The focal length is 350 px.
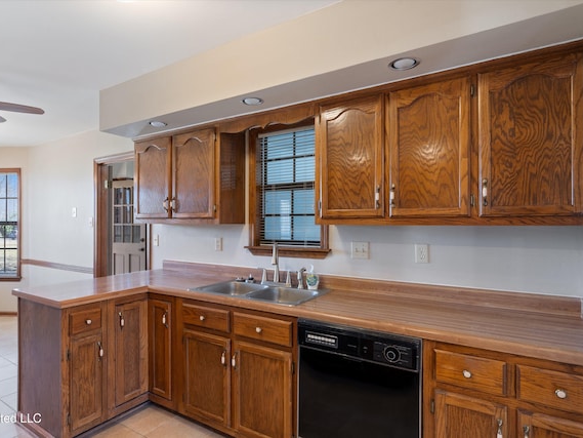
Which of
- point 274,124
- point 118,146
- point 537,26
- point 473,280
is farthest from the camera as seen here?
point 118,146

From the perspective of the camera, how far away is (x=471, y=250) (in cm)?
206

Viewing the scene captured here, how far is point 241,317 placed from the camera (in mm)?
2124

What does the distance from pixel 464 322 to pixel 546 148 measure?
875 mm

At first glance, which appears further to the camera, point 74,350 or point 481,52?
point 74,350

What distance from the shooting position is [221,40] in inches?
85.7

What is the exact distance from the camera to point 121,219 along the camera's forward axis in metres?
4.31

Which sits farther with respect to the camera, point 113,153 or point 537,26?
point 113,153

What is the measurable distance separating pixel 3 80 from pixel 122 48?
4.24 ft

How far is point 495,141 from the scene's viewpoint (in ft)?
5.59

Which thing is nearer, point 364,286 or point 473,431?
point 473,431

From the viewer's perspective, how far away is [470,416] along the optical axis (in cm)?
151

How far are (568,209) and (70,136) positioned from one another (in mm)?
5301

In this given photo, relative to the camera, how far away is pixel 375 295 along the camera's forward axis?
2.27m

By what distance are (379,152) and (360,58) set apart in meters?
0.51

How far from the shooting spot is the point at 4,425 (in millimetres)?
2397

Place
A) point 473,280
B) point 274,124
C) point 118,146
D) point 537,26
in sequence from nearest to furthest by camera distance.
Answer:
1. point 537,26
2. point 473,280
3. point 274,124
4. point 118,146

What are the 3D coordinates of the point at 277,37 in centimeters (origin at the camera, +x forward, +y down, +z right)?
(202, -105, -8)

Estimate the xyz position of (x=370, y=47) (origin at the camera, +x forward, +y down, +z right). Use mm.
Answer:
(1718, -832, 382)

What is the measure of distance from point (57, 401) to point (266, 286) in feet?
4.83

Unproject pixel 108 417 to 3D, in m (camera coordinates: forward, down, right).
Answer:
(2.33, 1.34, -1.24)

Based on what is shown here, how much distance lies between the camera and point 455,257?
210cm

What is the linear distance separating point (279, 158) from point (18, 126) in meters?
3.48
